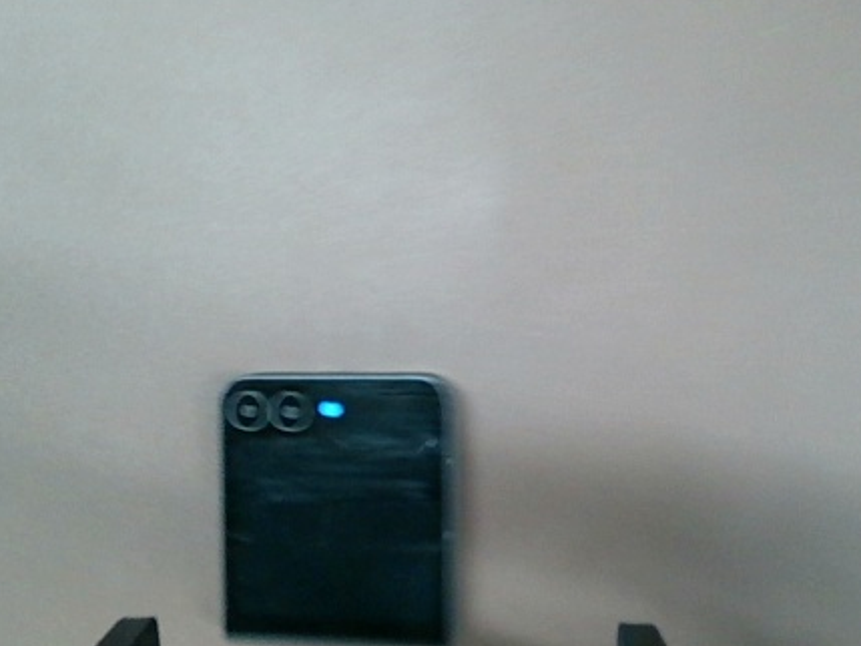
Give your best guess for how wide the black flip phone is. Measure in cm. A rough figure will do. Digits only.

7

